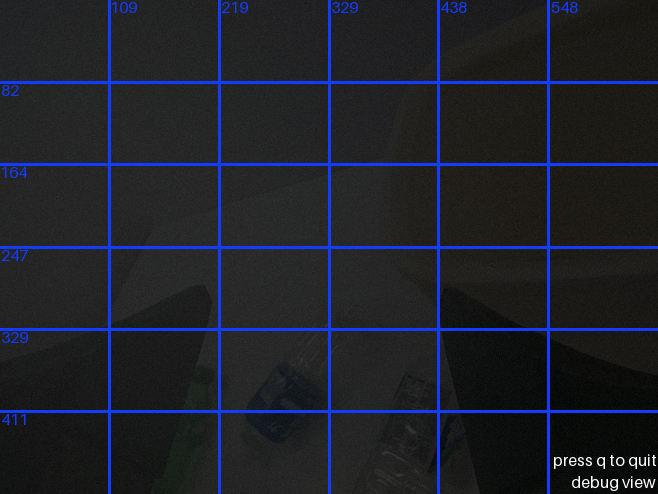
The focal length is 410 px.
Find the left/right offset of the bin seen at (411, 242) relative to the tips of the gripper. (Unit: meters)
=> 0.045 meters to the right
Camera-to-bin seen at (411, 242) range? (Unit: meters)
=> Roughly 0.217 meters
